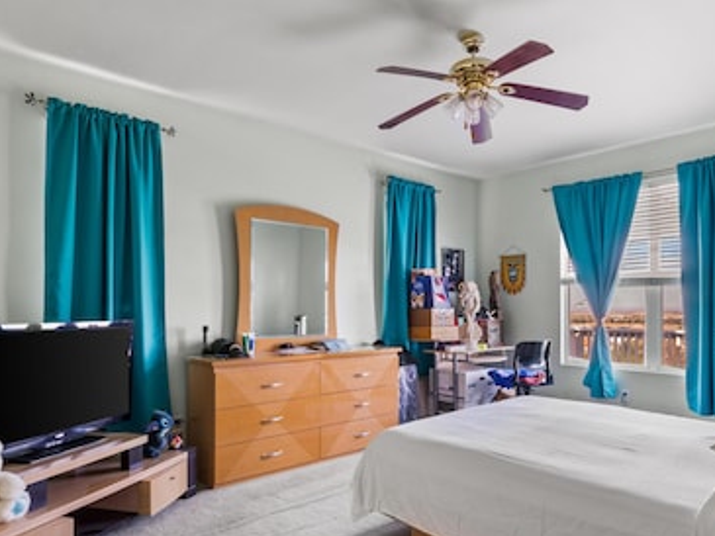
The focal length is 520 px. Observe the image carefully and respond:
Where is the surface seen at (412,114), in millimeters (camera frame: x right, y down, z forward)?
(328, -873, 3045)

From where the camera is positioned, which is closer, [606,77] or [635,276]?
[606,77]

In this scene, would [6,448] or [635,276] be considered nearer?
[6,448]

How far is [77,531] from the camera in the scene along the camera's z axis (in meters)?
2.73

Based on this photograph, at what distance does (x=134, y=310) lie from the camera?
3.49 meters

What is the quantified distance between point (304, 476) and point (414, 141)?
9.67 ft

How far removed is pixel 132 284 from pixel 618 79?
3398mm

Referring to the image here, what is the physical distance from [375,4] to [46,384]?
2477mm

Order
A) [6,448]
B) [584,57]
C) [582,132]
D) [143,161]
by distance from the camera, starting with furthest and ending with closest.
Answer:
[582,132] → [143,161] → [584,57] → [6,448]

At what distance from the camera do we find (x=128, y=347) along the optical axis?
3.16 m

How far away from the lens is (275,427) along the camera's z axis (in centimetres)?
375

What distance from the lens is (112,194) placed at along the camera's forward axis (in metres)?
3.45

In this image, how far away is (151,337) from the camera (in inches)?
140

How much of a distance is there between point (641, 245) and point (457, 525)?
3500 millimetres

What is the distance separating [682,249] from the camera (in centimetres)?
411

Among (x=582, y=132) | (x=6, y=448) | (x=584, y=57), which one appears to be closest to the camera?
(x=6, y=448)

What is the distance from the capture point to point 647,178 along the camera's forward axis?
4484mm

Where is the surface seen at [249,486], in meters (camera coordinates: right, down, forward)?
(-0.72, 1.49, 3.48)

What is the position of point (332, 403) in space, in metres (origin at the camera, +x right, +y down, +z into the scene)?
(-0.19, 1.09, 4.10)

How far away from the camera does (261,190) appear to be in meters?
4.28

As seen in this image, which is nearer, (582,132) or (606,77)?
(606,77)

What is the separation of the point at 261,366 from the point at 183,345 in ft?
1.97

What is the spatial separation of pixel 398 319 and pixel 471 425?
239 centimetres
